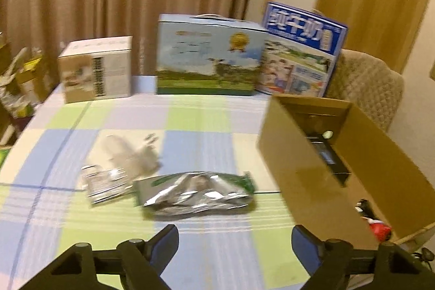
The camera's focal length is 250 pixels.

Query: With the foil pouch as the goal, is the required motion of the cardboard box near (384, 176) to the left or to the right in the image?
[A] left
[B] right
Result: A
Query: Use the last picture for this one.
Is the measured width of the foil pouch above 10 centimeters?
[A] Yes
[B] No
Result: B
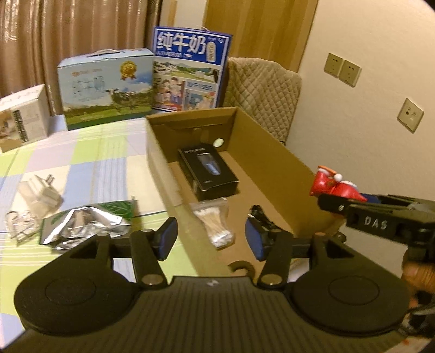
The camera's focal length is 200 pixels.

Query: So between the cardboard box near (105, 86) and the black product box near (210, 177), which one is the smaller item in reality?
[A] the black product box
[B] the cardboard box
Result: A
